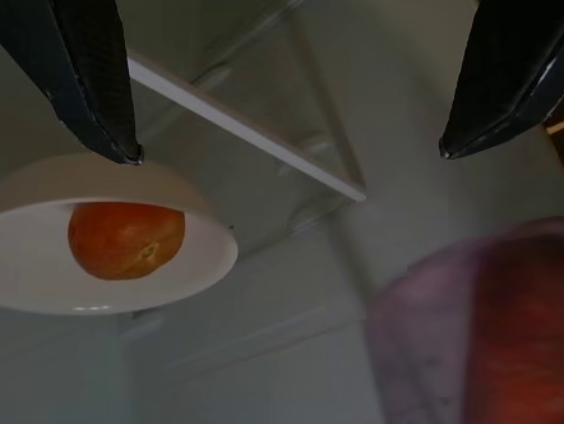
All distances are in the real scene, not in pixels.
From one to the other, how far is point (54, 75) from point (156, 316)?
0.451 meters

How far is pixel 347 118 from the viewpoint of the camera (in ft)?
1.370

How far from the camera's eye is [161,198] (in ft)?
0.837

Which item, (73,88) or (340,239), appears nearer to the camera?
(73,88)

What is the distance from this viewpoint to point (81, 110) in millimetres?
81

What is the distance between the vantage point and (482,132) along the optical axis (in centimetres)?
9.4

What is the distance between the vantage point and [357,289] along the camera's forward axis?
37.7 cm

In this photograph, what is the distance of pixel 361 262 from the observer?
38.0cm

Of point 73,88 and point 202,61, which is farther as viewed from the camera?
point 202,61

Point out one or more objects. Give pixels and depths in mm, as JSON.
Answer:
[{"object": "orange fruit", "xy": [125, 240], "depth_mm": 264}]

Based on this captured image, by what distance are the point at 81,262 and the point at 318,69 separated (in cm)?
27.4

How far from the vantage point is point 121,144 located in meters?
0.095

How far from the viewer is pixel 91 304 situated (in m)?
0.328

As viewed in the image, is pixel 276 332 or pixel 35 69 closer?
pixel 35 69

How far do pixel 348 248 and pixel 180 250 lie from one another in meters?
0.130

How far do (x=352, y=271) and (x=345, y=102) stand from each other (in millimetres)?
140

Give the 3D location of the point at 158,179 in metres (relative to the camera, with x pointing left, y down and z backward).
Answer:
(0.066, -0.017, -0.269)

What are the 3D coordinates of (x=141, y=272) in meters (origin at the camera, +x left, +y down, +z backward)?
(0.081, 0.035, -0.286)
